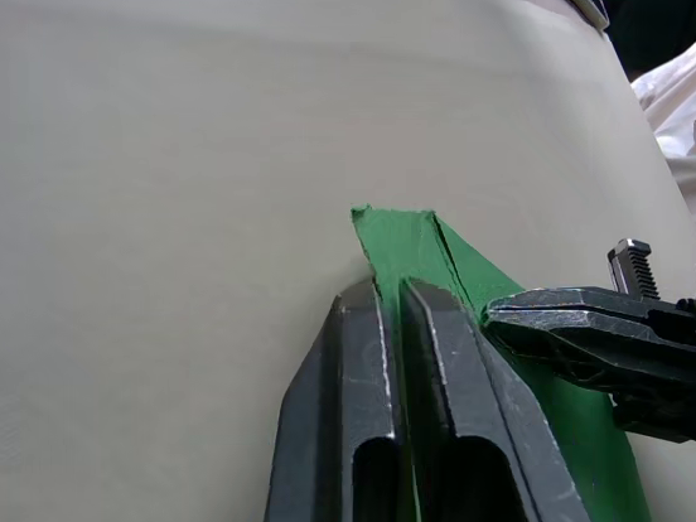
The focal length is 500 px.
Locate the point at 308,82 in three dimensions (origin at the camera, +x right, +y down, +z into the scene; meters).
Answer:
(-0.011, -0.052, 0.144)

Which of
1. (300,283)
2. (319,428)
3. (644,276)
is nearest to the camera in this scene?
(319,428)

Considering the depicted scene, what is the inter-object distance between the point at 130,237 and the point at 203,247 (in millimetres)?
14

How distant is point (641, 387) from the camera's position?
0.517 ft

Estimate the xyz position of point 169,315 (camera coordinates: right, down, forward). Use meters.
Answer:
(-0.034, 0.010, 0.094)

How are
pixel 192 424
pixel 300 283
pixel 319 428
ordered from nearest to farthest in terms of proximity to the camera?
pixel 319 428 → pixel 192 424 → pixel 300 283

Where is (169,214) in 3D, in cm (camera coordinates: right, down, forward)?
(-3.6, -0.9, 10.1)

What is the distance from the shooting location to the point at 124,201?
0.317ft

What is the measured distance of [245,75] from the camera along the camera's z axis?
0.425 feet

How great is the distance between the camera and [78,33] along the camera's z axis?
0.104m

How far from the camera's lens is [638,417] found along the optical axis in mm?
172

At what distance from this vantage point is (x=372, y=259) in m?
0.118

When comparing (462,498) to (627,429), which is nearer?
(462,498)

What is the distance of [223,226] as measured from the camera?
10.7 centimetres

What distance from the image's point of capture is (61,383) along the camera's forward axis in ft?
0.259

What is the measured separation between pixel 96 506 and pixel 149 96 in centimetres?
8.2

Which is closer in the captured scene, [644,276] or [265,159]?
[265,159]

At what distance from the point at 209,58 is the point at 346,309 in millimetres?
81

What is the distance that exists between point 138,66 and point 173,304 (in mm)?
56

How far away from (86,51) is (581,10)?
0.458 metres

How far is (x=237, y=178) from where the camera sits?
4.51 inches

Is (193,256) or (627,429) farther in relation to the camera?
(627,429)
